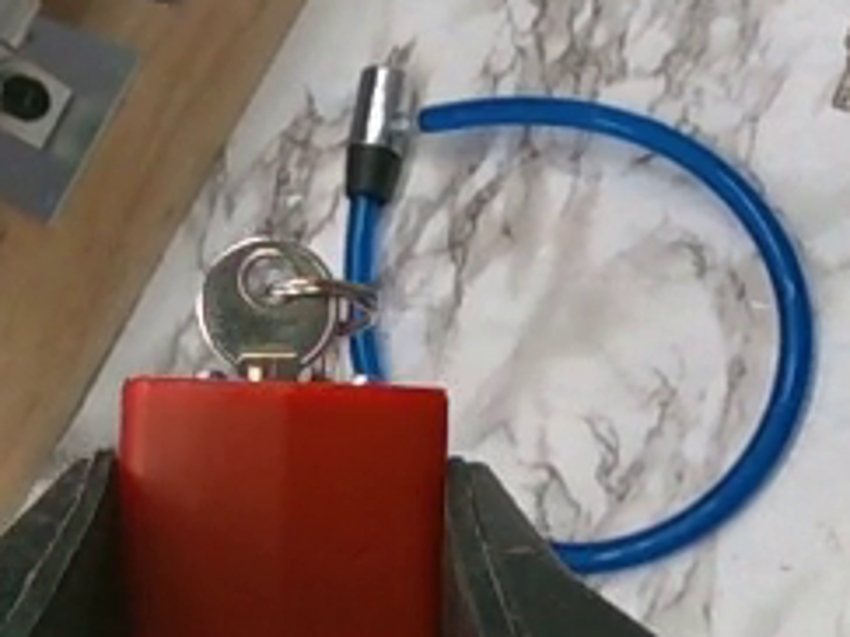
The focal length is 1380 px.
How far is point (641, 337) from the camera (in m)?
0.534
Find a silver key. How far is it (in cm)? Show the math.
Position in the image: (271, 302)
Opposite edges: (225, 255), (324, 354)
Size in pixels = sqrt((324 - 225)**2 + (354 - 255)**2) = 140 px
Real size ~ 1.5 cm
Distance = focal length * real size / size in pixels = 1380 * 1.5 / 140 = 14.8 cm
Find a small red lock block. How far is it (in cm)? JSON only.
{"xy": [278, 502], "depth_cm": 13.5}
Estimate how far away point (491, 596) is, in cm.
10.4
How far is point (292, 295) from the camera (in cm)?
14.7
